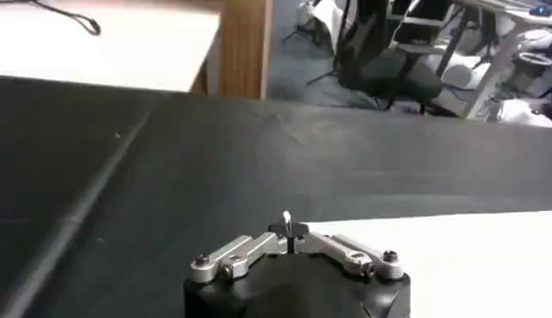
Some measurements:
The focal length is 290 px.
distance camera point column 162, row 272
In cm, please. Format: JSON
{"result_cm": 21.4}

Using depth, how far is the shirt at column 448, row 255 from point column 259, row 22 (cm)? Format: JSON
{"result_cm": 77.0}

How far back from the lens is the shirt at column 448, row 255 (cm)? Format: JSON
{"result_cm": 24.6}

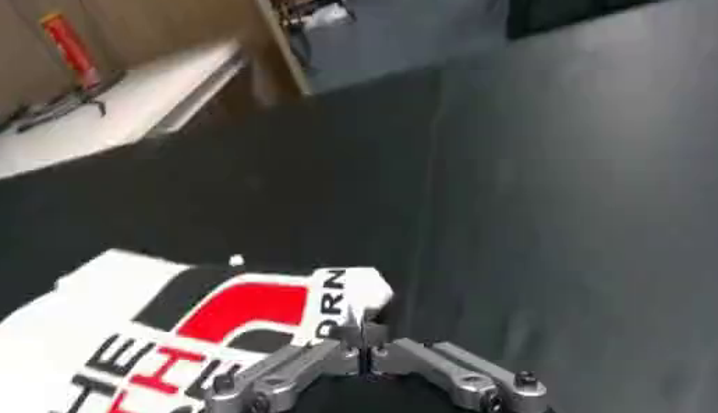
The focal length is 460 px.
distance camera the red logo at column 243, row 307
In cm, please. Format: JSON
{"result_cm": 24.8}

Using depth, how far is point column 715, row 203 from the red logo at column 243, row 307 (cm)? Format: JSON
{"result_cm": 23.4}

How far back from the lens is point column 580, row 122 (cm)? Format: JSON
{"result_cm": 29.2}

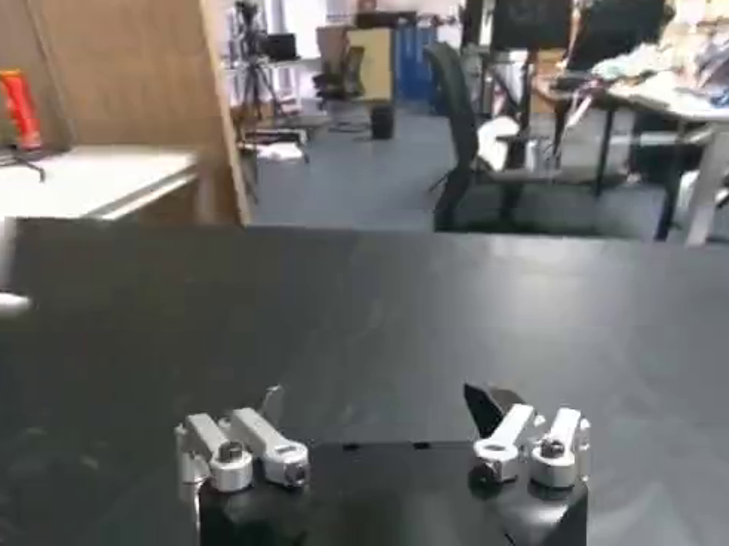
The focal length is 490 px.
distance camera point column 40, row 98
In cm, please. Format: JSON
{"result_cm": 151.5}

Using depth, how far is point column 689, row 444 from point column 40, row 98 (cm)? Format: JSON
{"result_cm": 185.5}

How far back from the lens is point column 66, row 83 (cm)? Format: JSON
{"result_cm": 147.0}

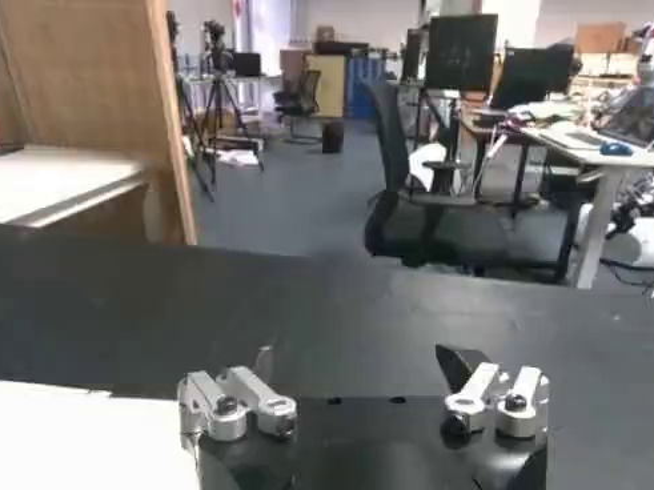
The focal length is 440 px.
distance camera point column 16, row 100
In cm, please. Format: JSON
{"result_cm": 149.7}

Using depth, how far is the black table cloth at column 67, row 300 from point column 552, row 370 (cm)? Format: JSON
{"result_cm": 52.3}

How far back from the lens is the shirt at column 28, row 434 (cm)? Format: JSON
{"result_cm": 30.7}

